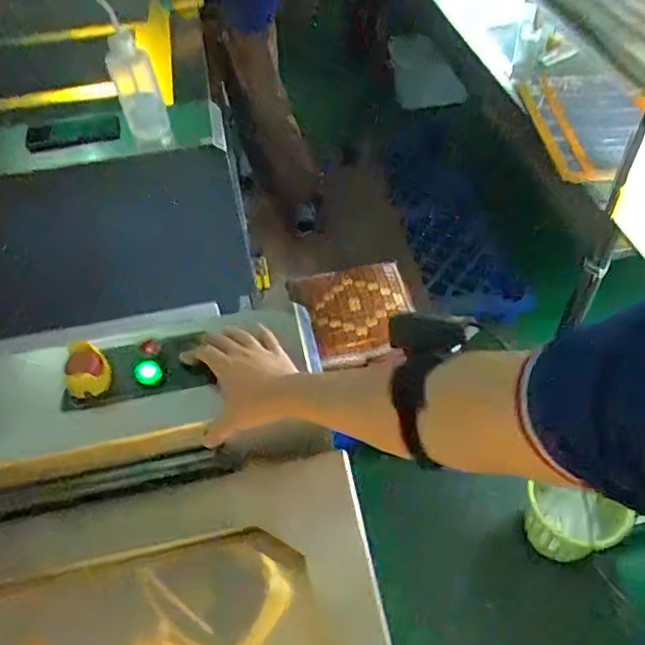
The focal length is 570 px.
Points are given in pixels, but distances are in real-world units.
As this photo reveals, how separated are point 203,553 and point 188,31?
153.0 cm

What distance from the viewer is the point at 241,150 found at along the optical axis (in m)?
2.320

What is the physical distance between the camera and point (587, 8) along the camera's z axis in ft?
4.247

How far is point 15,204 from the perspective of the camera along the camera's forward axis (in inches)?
44.42

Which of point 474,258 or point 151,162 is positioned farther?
point 474,258

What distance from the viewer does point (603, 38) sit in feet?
4.844

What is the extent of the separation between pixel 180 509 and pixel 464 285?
4.761 feet

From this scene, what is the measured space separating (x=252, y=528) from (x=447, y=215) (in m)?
1.306

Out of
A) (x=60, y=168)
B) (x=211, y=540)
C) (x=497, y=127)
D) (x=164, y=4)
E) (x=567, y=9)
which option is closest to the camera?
(x=211, y=540)

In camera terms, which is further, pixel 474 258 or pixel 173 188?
pixel 474 258

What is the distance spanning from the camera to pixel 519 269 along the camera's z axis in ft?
5.927

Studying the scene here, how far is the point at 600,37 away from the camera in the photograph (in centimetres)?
146.3

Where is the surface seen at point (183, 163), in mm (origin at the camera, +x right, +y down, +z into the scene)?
(-256, -294, 1082)

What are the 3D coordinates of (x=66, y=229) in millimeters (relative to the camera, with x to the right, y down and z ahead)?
(-510, -185, 1177)

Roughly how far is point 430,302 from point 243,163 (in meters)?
0.963

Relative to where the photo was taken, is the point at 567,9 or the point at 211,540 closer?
the point at 211,540

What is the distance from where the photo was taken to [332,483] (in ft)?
2.269

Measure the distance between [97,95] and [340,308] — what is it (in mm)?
710

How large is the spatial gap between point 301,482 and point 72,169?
0.751 metres

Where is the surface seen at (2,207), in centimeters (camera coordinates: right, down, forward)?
(-60.6, -21.8, 112.6)

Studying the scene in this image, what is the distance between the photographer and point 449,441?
1.700 feet

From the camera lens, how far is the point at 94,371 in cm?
69.7

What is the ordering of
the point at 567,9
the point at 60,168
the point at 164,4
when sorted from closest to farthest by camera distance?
the point at 60,168 < the point at 567,9 < the point at 164,4
